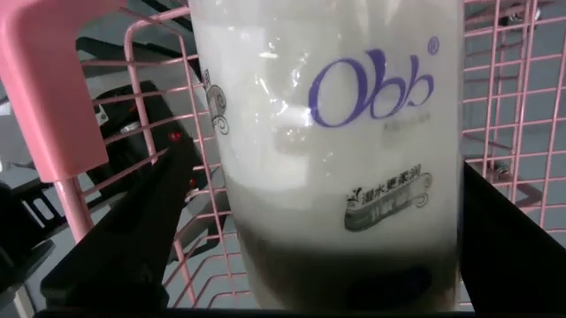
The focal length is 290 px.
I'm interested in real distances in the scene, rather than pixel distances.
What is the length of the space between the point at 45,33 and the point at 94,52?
0.616 meters

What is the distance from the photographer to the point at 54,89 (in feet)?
0.426

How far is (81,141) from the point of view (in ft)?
0.472

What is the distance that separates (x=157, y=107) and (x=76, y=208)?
530mm

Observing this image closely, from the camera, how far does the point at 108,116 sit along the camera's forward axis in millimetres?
684

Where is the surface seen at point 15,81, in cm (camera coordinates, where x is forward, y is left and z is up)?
(11.9, 10.7, 3.4)

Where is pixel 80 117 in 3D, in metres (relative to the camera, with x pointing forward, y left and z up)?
(0.142, 0.097, 0.023)

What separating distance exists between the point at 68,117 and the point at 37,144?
0.056ft

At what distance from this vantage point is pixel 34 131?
0.412ft

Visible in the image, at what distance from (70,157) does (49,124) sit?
0.018 m

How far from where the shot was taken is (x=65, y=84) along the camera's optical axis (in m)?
0.135

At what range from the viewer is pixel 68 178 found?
0.137 m

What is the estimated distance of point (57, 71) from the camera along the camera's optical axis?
13.1 centimetres

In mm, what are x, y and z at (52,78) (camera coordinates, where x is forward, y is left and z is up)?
(129, 101, 38)

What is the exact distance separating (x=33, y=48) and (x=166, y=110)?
52.2cm

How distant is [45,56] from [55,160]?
1.82 inches

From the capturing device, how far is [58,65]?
5.18 inches

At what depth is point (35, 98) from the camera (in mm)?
123
